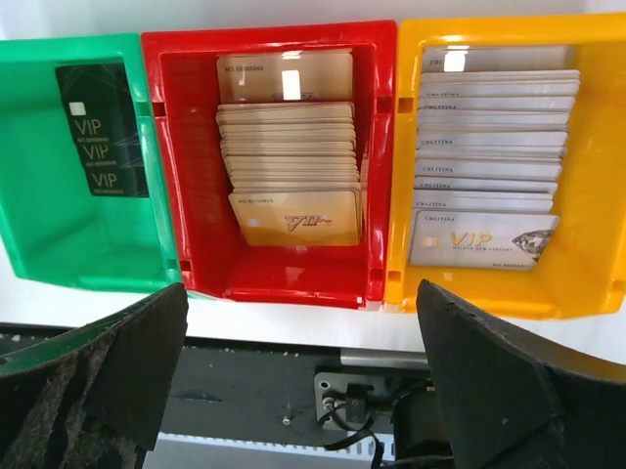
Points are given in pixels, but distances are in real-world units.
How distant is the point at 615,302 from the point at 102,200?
13.86 inches

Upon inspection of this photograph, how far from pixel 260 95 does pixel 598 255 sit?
21.4 cm

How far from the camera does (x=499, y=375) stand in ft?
0.28

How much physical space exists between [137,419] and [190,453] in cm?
38.7

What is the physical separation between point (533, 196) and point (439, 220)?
0.06 metres

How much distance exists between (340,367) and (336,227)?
0.14 meters

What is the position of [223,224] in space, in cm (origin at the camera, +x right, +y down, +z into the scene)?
(-6.1, -0.9, 26.3)

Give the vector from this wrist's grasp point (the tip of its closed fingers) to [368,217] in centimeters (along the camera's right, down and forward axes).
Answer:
(3.3, -3.1, 5.4)

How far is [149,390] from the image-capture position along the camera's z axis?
110 mm

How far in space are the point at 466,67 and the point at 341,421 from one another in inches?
12.23

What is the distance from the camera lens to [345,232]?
273mm

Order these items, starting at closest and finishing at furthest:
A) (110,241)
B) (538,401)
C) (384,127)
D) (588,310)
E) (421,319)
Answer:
(538,401) → (421,319) → (384,127) → (588,310) → (110,241)

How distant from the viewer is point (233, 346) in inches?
13.87

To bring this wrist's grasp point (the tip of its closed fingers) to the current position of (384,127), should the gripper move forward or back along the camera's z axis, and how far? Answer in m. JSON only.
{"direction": "forward", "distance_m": 0.031}

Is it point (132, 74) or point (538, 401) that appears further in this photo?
point (132, 74)

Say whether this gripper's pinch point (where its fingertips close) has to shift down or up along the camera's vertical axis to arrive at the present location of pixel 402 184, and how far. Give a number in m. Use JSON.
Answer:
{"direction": "up", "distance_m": 0.047}

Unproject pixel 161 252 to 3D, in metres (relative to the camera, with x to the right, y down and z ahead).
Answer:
(-0.091, 0.009, 0.229)

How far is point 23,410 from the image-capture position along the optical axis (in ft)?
0.20

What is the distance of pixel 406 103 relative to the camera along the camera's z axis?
17.3cm

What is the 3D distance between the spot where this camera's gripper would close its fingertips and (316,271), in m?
0.13

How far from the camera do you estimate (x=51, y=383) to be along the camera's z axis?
68 millimetres

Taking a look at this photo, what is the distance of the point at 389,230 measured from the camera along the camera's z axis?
0.20 metres

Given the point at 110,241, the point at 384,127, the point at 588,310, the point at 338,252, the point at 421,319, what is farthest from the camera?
the point at 110,241

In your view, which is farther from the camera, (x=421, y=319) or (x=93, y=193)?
(x=93, y=193)

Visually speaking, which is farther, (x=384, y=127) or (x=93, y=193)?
(x=93, y=193)

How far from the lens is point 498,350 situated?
3.42 inches

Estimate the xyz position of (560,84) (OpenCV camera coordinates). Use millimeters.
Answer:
(136, -84, 207)
